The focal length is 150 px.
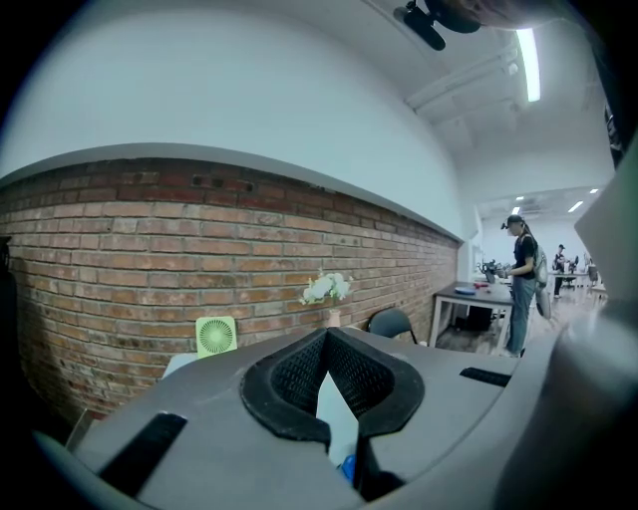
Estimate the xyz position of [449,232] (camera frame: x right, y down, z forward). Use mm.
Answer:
(1402, -237, 1406)

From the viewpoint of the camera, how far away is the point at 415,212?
2.925ft

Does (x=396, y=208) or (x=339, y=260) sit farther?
(x=396, y=208)

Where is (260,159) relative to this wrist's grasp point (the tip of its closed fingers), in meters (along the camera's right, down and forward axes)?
(-0.213, -0.358, 0.313)

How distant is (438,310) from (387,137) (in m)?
1.67

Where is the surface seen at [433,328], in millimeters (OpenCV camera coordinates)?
(1213, 833, 1367)

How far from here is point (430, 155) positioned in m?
1.18

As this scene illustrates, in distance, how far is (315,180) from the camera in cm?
57.9

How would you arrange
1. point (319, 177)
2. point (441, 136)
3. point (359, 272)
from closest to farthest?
point (319, 177), point (359, 272), point (441, 136)

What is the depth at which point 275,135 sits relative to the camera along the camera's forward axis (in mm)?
421

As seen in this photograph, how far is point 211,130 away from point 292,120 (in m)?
0.29

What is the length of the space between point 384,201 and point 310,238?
45.3 centimetres

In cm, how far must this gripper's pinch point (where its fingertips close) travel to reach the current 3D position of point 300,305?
54.0

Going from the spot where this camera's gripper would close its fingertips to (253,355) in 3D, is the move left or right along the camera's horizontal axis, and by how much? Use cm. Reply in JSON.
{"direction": "left", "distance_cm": 4.7}

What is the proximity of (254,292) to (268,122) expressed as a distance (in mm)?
610

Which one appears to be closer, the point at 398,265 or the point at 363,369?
the point at 363,369

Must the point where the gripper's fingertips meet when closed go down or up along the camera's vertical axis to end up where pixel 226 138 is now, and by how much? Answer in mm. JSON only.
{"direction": "up", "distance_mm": 398}

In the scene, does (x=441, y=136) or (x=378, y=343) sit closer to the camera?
(x=378, y=343)

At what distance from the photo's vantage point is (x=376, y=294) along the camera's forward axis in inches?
34.24

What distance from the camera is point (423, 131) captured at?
1.18 m

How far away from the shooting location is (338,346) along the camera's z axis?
0.298 ft

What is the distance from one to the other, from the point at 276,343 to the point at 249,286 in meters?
0.49

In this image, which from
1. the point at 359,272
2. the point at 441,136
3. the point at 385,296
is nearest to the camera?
the point at 359,272

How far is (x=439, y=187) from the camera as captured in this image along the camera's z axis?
1.23 m

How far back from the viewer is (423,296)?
124.0cm

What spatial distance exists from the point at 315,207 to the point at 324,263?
256 millimetres

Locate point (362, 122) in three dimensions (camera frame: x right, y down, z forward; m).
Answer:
(0.207, -0.711, 0.649)
